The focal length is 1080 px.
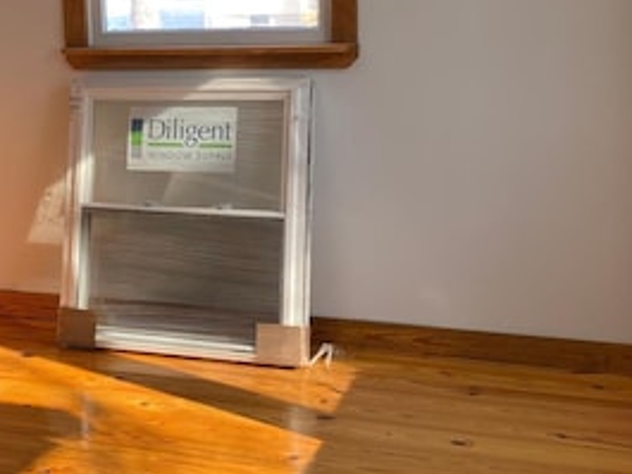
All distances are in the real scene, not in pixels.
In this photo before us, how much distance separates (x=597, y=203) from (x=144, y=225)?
1459mm

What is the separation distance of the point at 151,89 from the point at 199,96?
18cm

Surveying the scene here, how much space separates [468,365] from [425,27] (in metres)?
1.09

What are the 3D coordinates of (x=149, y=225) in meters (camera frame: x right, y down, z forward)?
(-0.58, -0.04, 3.71)

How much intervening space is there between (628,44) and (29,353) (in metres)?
2.16

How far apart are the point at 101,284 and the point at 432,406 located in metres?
1.22

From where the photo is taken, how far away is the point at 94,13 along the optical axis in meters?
3.71

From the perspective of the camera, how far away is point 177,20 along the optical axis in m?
3.67

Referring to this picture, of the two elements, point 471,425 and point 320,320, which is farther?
point 320,320

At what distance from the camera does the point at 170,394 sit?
334 cm

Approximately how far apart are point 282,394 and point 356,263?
57cm

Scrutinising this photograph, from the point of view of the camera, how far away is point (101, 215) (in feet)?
12.3

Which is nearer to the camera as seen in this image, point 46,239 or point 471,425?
point 471,425

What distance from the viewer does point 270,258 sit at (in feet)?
11.9

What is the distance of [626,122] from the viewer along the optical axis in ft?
11.1

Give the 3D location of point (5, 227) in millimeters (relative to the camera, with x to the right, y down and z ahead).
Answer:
(-1163, -29, 3963)

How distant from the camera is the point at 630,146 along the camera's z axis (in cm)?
340

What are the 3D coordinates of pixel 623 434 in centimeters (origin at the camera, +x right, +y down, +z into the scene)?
(81, 52, 313)

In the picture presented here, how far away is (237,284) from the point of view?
3.68m

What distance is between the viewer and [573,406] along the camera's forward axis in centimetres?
332
